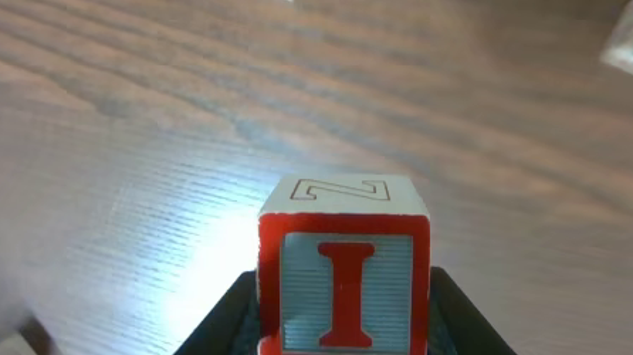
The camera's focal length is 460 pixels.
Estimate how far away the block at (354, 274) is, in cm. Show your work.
True span ~ 2.9 cm
Edges: (259, 274), (427, 274)
Apparent span = 427 - 259 = 168 px
Distance = focal length * true span / apparent span = 460 * 2.9 / 168 = 7.9 cm
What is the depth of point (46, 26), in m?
0.253
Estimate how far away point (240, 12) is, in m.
0.236
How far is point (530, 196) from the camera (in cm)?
22.5
